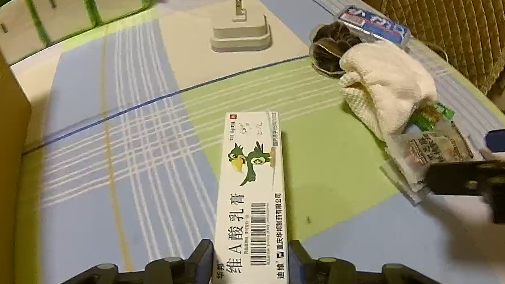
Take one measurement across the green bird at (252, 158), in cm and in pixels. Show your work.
Actual size ≈ 2.0 cm
Edges: (234, 167), (265, 152)
Size in the image = sqrt((265 - 234)^2 + (167 - 152)^2) = 34 px
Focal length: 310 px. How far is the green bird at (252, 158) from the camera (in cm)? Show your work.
Depth = focal length * actual size / size in the image = 310 * 2.0 / 34 = 18.2 cm
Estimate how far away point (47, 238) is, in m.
0.188
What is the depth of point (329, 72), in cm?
27.9
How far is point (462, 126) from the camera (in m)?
0.243
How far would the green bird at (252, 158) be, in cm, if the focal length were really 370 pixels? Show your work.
Depth = focal length * actual size / size in the image = 370 * 2.0 / 34 = 21.8 cm
